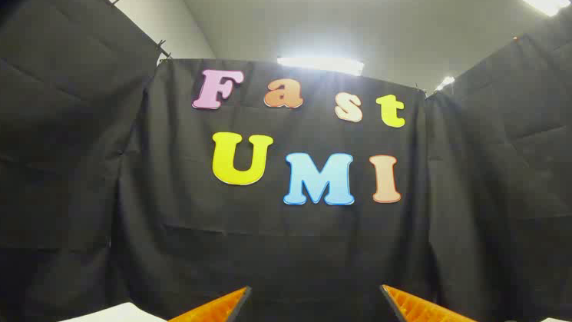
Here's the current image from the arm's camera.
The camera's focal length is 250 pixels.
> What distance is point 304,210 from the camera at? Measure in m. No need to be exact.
1.23 metres.
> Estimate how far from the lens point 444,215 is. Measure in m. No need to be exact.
Roughly 1.01 metres from the viewpoint.
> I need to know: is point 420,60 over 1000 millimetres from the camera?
yep
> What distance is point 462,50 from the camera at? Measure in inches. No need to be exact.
Somewhere near 85 inches.
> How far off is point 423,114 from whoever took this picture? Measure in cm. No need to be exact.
The depth is 145 centimetres.
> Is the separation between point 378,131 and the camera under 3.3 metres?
yep
